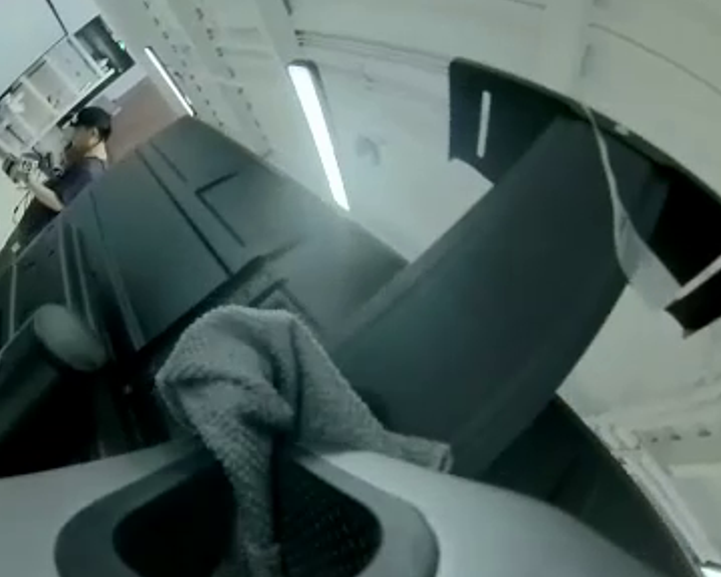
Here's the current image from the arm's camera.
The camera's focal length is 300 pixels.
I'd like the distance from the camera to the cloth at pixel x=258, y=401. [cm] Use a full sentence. Along the camera's viewing axis, the cloth at pixel x=258, y=401 is 9.0 cm out.
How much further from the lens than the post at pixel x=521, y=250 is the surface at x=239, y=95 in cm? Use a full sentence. Along the optical axis, the surface at x=239, y=95 lies beyond the post at pixel x=521, y=250 by 290.8 cm.
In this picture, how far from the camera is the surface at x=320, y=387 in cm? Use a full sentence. From the lens, the surface at x=320, y=387 is about 10.5 cm away.
